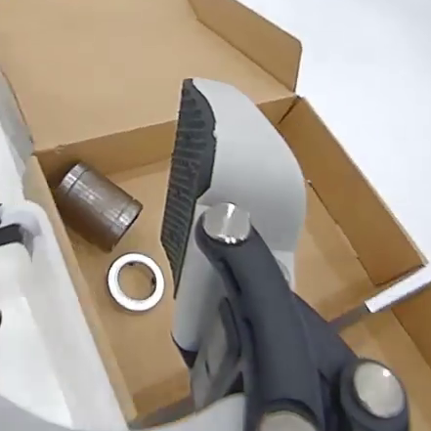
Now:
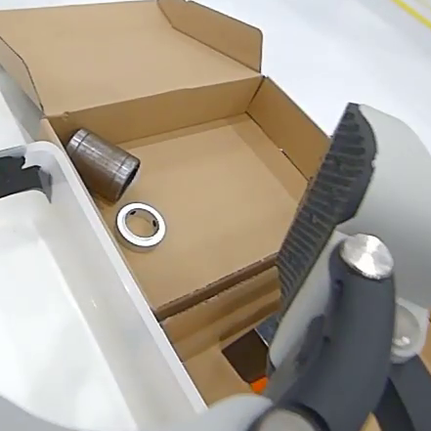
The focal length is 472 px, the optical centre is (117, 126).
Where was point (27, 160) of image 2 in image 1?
[5, 220]
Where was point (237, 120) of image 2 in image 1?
hidden
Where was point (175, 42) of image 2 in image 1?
[199, 42]
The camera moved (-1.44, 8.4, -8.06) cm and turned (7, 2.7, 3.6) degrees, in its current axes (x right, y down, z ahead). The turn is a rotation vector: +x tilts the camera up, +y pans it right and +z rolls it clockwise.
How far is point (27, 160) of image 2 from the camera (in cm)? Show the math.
In image 1: (5, 220)
Lens distortion: small
With the camera's turn undone = (5, 220) rotated by (-7, -2.7, -3.6) degrees = (-15, 291)
Shift in y = 291 - 160 = 131 px
Pixels from centre = 291 - 126 = 165 px
Depth = (focal length · move down - pixels from centre · move ahead) / shift = (472 · 8.4 - 165 · (-8.06)) / 131 = (3964.8 - (-1329.9)) / 131 = 5294.7 / 131 = 40.4 cm
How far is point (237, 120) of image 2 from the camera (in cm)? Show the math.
In image 1: hidden, so can't triangulate
Estimated depth ≈ 62.9 cm
